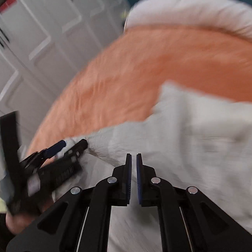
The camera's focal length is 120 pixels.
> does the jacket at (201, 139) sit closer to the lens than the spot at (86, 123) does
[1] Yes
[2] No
1
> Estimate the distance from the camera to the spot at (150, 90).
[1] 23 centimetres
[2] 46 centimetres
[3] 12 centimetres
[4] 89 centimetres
1
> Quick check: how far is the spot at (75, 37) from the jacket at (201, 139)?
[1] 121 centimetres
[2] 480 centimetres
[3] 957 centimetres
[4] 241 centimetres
1
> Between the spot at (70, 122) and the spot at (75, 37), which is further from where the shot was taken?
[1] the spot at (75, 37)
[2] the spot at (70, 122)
1
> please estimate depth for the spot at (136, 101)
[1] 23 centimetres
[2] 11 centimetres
1
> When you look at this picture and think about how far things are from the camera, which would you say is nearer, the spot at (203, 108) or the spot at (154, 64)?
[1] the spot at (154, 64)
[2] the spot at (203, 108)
2
